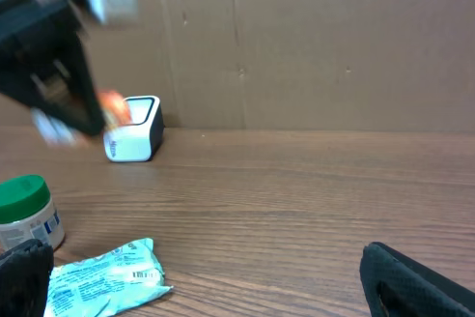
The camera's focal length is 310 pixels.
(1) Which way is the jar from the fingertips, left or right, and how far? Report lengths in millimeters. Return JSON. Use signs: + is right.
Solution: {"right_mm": -212}
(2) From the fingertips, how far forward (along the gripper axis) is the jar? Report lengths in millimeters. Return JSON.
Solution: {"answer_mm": 205}
